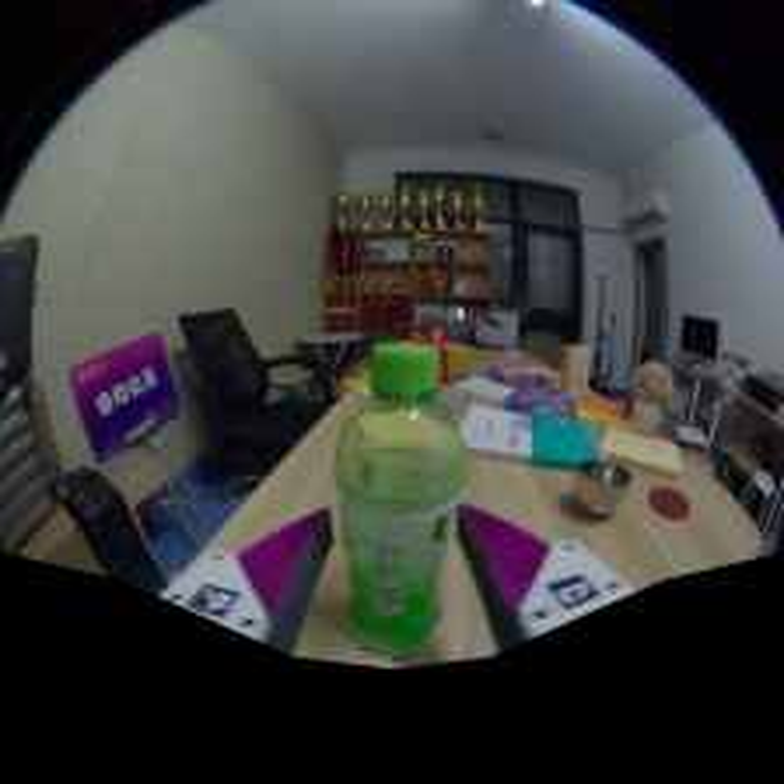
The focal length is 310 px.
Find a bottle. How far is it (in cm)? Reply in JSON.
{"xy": [400, 519], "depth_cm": 11.6}
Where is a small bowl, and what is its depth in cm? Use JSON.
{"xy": [600, 488], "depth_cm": 27.5}
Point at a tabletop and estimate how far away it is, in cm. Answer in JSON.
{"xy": [274, 484], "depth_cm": 37.5}
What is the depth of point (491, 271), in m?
3.02
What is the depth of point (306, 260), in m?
2.71
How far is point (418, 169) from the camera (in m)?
2.92
